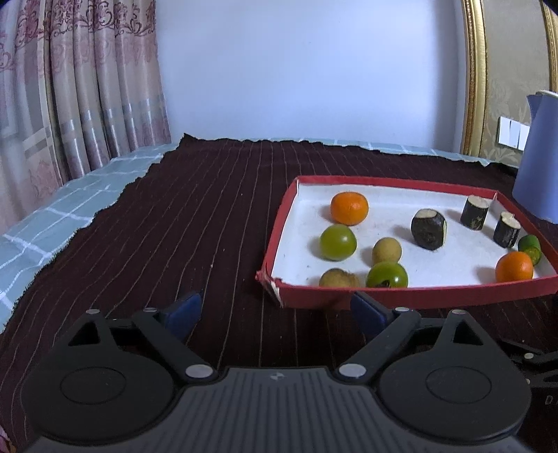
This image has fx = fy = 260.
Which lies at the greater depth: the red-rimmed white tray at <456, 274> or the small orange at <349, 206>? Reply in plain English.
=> Between the red-rimmed white tray at <456, 274> and the small orange at <349, 206>, the object deeper in the scene is the small orange.
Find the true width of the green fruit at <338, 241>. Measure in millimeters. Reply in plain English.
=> The width of the green fruit at <338, 241> is 34 millimeters.
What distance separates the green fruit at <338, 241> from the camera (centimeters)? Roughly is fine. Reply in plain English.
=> Relative to the camera, the green fruit at <338, 241> sits at a depth of 23 centimeters.
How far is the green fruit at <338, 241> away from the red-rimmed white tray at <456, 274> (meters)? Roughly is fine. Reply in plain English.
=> The direct distance between the green fruit at <338, 241> and the red-rimmed white tray at <456, 274> works out to 0.13 meters.
